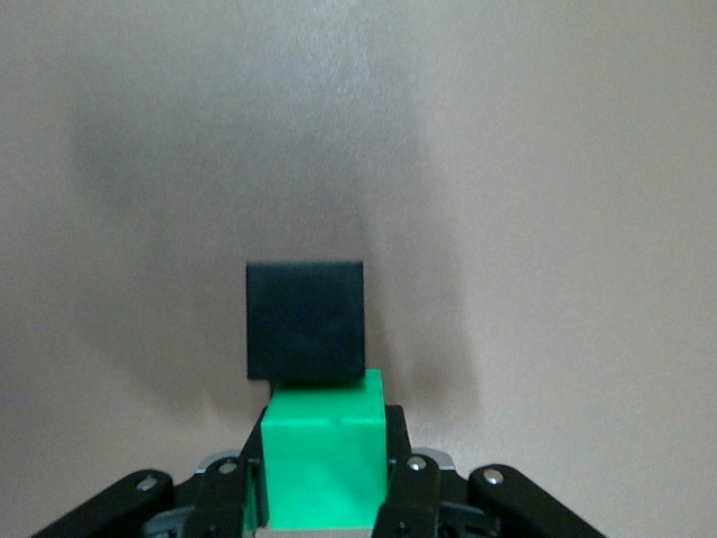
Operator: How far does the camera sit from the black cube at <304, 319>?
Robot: Estimated at 12.2 cm.
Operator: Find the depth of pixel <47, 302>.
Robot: Looks like 15.6 cm.
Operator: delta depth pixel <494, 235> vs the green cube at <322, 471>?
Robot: My estimate is 4.4 cm.
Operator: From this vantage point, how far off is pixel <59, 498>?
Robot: The depth is 15.3 cm.
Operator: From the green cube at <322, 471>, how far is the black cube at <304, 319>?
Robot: That's roughly 4.2 cm.
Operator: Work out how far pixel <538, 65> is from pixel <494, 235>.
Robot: ~6.8 cm
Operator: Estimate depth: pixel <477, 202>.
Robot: About 16.3 cm from the camera.
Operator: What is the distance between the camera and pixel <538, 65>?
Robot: Roughly 16.5 cm from the viewpoint.
